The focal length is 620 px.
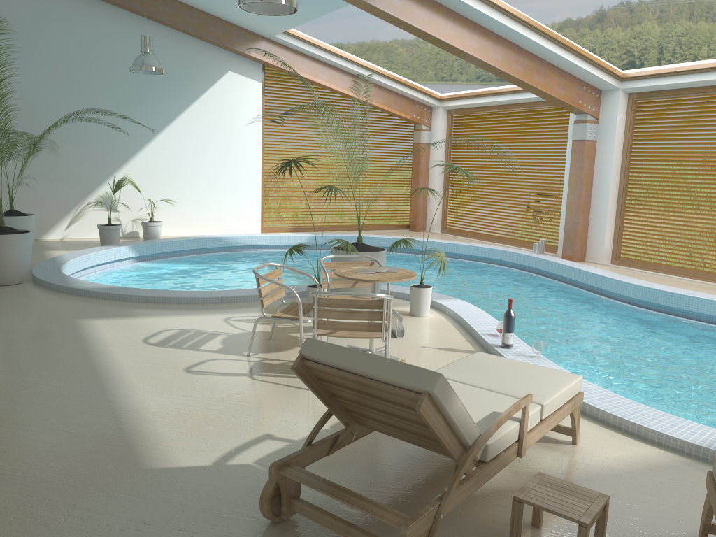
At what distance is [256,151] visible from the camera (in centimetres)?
1348

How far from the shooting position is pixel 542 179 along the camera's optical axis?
42.2 ft

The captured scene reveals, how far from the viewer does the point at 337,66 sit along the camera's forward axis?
13.7 metres

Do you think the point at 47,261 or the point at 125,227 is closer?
the point at 47,261

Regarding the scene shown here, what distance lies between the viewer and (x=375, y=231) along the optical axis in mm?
15310

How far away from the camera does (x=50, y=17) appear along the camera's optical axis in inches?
440

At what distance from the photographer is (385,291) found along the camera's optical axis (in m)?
7.79

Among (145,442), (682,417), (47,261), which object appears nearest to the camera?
(145,442)

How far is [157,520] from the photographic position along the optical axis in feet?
9.22

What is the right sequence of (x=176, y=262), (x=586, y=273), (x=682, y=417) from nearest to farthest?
(x=682, y=417), (x=586, y=273), (x=176, y=262)

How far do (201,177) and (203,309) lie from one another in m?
6.82

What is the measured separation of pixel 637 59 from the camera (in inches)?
676

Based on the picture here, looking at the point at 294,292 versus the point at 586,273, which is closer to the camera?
the point at 294,292

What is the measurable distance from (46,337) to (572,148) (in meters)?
9.17

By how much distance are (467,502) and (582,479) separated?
2.37 ft

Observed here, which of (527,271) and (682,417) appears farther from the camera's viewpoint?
(527,271)

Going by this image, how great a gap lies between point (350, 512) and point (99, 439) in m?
1.61

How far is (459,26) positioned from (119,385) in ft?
23.9

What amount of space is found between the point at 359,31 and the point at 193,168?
9.82 m

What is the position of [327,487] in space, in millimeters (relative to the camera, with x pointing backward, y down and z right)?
(-2560, 902, -126)

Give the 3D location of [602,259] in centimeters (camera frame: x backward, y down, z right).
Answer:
(-1113, -17, 439)

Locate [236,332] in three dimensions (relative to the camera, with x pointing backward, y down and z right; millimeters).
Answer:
(-5919, 611, -1158)

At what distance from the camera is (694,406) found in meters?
5.14
